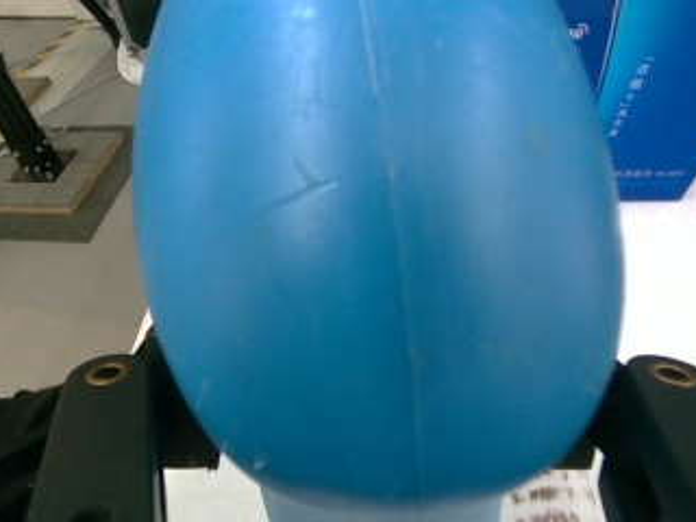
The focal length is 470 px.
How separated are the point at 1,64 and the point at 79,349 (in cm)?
87.5

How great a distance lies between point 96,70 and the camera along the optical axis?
201.3cm

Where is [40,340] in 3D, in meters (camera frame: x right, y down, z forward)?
(-0.745, 0.192, 1.088)

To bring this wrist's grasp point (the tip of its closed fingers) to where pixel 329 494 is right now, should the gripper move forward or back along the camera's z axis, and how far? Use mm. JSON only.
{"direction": "back", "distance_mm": 55}

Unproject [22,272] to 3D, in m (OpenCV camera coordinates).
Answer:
(-0.895, 0.033, 1.232)

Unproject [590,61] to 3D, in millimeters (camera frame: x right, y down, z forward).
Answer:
(145, -120, 293)

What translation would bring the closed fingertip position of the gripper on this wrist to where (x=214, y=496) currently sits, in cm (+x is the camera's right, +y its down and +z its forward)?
(-7.0, 11.5, 12.5)

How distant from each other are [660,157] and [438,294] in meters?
0.37

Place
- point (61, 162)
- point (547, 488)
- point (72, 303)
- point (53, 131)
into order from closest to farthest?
point (547, 488), point (72, 303), point (61, 162), point (53, 131)

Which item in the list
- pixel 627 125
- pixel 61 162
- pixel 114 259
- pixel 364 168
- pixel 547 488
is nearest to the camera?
pixel 364 168

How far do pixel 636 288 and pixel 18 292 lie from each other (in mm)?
1372

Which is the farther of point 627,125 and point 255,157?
point 627,125

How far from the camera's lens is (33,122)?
1.41 m

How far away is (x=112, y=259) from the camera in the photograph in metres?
1.25

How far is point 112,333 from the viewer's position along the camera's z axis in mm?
1095

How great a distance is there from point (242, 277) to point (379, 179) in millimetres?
18

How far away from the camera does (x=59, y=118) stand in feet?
5.72

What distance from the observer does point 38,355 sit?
106.1 centimetres

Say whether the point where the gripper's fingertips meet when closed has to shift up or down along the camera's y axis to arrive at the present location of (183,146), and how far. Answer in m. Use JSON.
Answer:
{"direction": "up", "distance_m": 0.019}

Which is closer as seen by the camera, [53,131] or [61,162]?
[61,162]

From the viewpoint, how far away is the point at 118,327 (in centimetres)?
110.7

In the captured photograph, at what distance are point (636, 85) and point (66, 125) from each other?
192.1 centimetres

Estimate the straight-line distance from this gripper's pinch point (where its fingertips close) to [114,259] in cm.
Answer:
131.0

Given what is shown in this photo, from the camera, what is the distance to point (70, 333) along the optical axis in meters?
1.10

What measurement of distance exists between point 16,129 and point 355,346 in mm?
1706

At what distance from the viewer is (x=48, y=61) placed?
2098 millimetres

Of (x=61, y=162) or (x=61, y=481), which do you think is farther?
(x=61, y=162)
